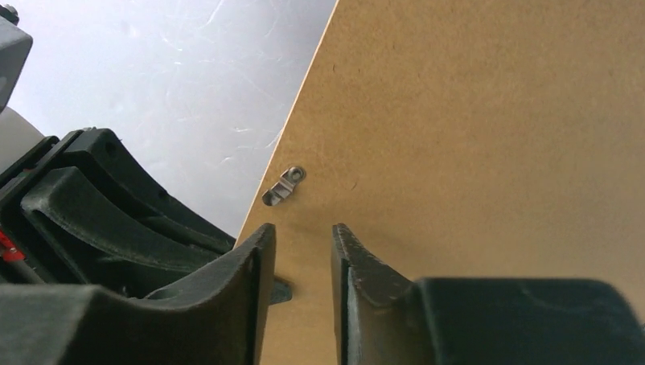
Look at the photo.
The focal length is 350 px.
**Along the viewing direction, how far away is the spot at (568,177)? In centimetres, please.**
15.5 cm

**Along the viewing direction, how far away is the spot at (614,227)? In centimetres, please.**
17.4 cm

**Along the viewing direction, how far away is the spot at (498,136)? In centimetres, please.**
14.1 cm

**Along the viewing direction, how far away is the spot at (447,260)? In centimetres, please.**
18.4 cm

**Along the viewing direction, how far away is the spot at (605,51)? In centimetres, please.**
12.4 cm

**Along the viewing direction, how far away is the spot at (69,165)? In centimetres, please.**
14.1 cm

